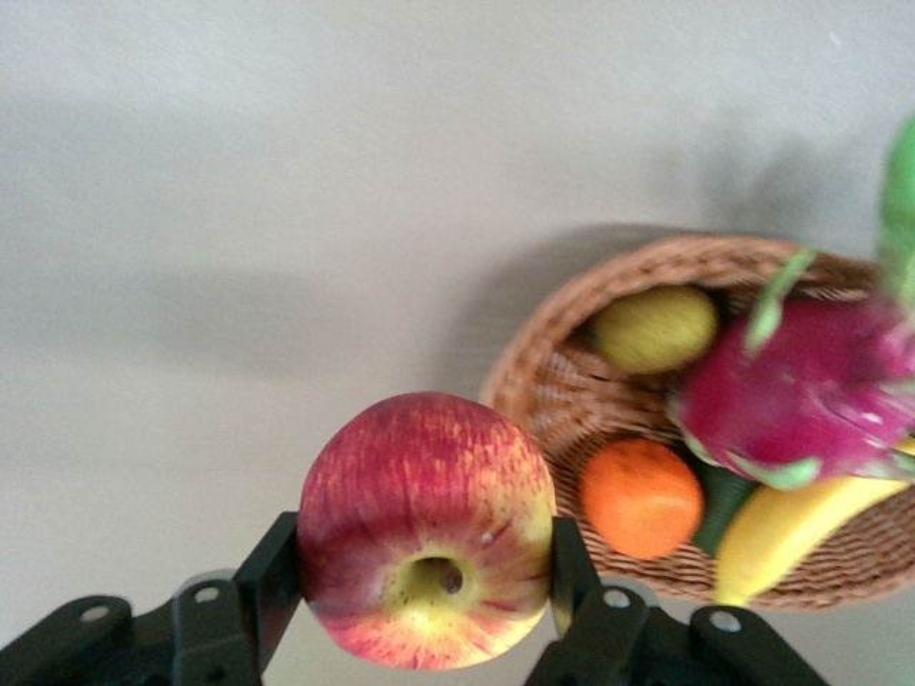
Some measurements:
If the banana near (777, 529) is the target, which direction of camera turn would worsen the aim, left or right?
Left

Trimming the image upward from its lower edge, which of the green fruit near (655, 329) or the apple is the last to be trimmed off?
The green fruit

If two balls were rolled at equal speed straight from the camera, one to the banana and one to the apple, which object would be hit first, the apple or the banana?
The apple

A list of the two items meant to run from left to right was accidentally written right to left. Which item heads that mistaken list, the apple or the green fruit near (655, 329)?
The green fruit

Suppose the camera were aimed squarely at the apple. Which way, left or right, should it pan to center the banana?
Right

